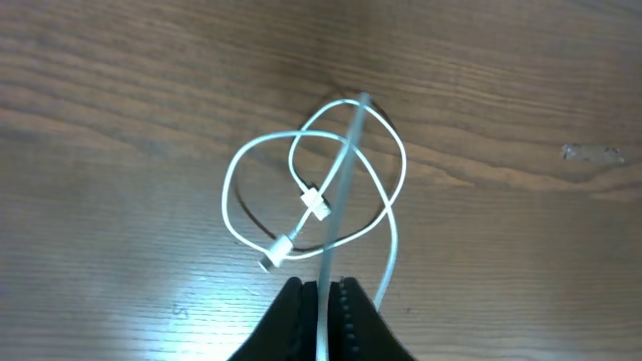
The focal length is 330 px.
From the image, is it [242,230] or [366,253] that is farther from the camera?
[366,253]

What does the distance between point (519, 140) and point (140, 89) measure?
1.095 feet

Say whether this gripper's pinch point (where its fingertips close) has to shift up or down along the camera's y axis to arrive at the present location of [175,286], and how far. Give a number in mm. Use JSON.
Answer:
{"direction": "down", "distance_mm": 48}

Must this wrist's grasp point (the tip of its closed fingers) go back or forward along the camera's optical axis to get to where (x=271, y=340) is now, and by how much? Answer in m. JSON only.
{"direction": "back", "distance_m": 0.034}

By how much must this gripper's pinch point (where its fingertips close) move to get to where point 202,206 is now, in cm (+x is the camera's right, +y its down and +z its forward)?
(-9.3, -1.4, 15.7)

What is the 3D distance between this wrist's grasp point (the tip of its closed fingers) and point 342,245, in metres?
0.185

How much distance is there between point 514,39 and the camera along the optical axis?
30.7 centimetres

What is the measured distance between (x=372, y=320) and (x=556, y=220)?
1.125 feet

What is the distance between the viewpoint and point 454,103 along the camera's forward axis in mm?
296

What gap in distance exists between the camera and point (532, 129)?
31.6cm

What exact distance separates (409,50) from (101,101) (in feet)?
0.814

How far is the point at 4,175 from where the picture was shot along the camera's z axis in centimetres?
22.3

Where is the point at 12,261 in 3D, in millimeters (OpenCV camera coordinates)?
(-218, 56, 226)

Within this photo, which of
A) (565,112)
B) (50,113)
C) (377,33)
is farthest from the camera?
(565,112)

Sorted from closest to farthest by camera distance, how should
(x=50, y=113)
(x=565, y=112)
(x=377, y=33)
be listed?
1. (x=50, y=113)
2. (x=377, y=33)
3. (x=565, y=112)

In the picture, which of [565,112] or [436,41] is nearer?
[436,41]

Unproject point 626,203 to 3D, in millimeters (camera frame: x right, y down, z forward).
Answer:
(325, 24, 346)

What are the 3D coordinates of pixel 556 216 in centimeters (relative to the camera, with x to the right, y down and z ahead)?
(23.5, 3.6, 32.7)

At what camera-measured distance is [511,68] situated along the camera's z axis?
308 millimetres

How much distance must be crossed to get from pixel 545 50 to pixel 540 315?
0.264m

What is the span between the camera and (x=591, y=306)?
1.120ft

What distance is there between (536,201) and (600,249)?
0.326ft

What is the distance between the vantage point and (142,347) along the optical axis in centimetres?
24.6

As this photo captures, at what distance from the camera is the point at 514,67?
0.308 meters

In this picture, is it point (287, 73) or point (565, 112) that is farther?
point (565, 112)

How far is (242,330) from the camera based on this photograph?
0.262 m

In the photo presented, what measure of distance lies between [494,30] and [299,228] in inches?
10.06
